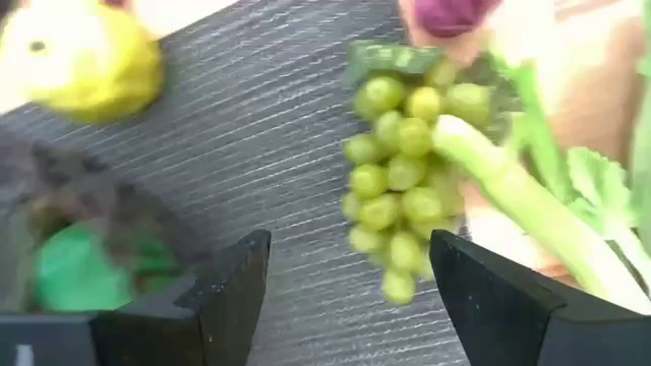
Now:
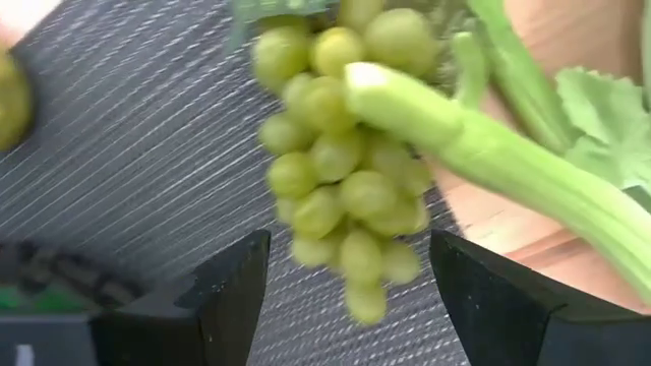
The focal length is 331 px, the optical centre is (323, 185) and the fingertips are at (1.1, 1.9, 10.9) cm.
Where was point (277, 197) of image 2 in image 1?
[346, 194]
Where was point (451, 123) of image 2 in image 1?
[497, 166]
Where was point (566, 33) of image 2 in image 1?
[578, 122]
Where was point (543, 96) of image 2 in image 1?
[555, 162]
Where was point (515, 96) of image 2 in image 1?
[536, 157]
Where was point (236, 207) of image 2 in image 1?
[300, 198]
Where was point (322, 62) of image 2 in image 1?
[415, 108]
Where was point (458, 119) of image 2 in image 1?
[501, 164]
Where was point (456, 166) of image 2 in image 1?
[492, 196]
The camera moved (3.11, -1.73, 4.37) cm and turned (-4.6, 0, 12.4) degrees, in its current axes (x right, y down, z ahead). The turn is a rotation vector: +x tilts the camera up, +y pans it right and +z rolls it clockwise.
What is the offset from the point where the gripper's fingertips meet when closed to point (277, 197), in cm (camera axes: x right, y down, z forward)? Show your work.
Match in image 1: (346, 194)
Lens distortion: small
Corrected for the turn = (346, 194) rotated by (4.6, 0, -12.4) degrees = (345, 162)
Shift in x = 345 - 277 = 68 px
Pixels from centre = 345 - 323 = 22 px
Depth = (focal length × move right - pixels from centre × move ahead) / shift = (331 × 3.11 - 22 × 4.37) / 68 = (1029.41 - 96.14) / 68 = 933.27 / 68 = 13.7 cm
Right of the camera = (x - centre x) × depth / focal length = (277 - 323) × 13.7 / 331 = -1.9 cm
Down from the camera = (y - centre y) × depth / focal length = (197 - 185) × 13.7 / 331 = 0.5 cm
From the fingertips = (right, down, depth) - fingertips = (-1.9, 0.5, 13.7) - (1.1, 1.9, 10.9) = (-3.0, -1.4, 2.8) cm
Between the fingers? no
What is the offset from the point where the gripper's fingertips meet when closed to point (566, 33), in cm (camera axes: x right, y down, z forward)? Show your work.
Match in image 1: (578, 122)
Lens distortion: small
Corrected for the turn = (578, 122) rotated by (4.6, 0, -12.4) degrees = (562, 39)
Shift in y = 39 - 33 = 6 px, too small to triangulate
Depth by eye ≈ 12.8 cm
Right of the camera ≈ 9.5 cm
Down from the camera ≈ -6.0 cm
From the fingertips = (right, down, depth) - fingertips = (9.5, -6.0, 12.8) - (1.1, 1.9, 10.9) = (8.4, -7.9, 1.9) cm
Between the fingers? no
